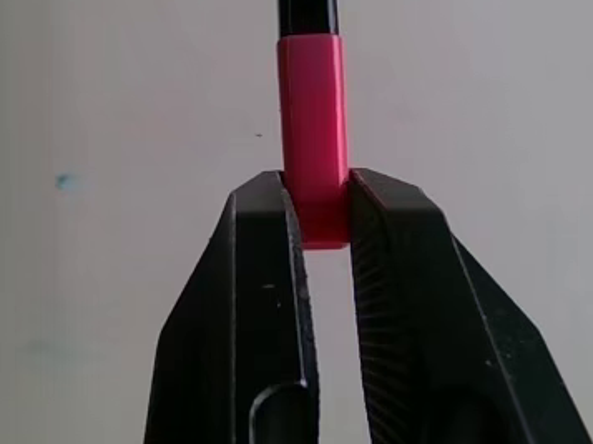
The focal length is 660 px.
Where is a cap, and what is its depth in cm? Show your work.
Location: (311, 133)
Endpoints: (309, 34), (320, 248)
Apparent size = sqrt((320 - 309)^2 + (248 - 34)^2) = 214 px
Actual size: about 3.3 cm
Depth = focal length * actual size / apparent size = 660 * 3.3 / 214 = 10.2 cm
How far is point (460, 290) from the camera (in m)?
0.067
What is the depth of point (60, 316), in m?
0.167
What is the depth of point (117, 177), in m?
0.184
